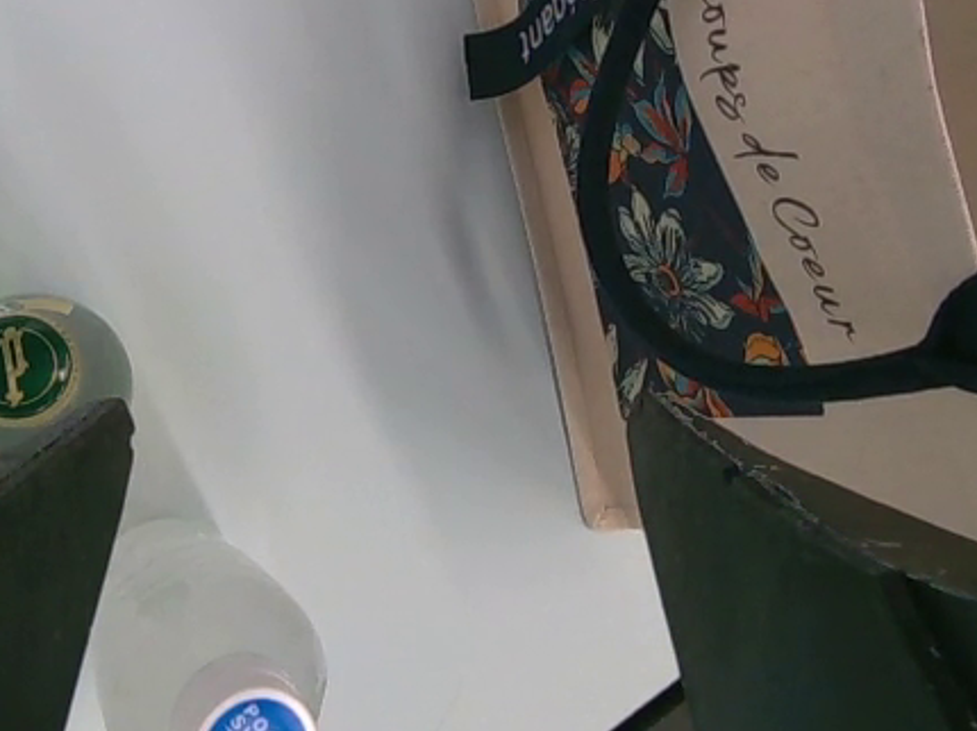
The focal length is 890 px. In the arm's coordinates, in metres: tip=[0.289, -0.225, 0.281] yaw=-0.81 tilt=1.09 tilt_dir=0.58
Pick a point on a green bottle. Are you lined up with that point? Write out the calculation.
Green bottle: at (32, 357)
Where the gripper would land if lowered straight down: (186, 446)
Error right in the picture ~ -0.058 m
Error up in the picture ~ 0.017 m
Picture right, in the arm's axes = (cos(yaw), sin(yaw)) = (cos(-0.81), sin(-0.81)) = (0.689, -0.724)
Picture up, in the arm's axes = (-sin(yaw), cos(yaw)) = (0.724, 0.689)
Move = error right * picture right + error up * picture up = -0.058 * (0.689, -0.724) + 0.017 * (0.724, 0.689) = (-0.028, 0.054) m
New position = tip + move = (0.289, -0.225) + (-0.028, 0.054) = (0.261, -0.171) m
Distance to move = sqrt((-0.028)**2 + 0.054**2) = 0.061 m
Lined up (within 0.02 m)? 0.061 >= 0.02, so no
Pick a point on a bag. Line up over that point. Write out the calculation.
Bag: at (750, 146)
Where the gripper would land if lowered straight down: (186, 446)
Error right in the picture ~ 0.169 m
Error up in the picture ~ 0.099 m
Picture right, in the arm's axes = (cos(yaw), sin(yaw)) = (cos(-0.81), sin(-0.81)) = (0.689, -0.724)
Picture up, in the arm's axes = (-sin(yaw), cos(yaw)) = (0.724, 0.689)
Move = error right * picture right + error up * picture up = 0.169 * (0.689, -0.724) + 0.099 * (0.724, 0.689) = (0.188, -0.054) m
New position = tip + move = (0.289, -0.225) + (0.188, -0.054) = (0.477, -0.279) m
Distance to move = sqrt(0.188**2 + (-0.054)**2) = 0.196 m
Lined up to begin with (within 0.02 m)? 0.196 >= 0.02, so no
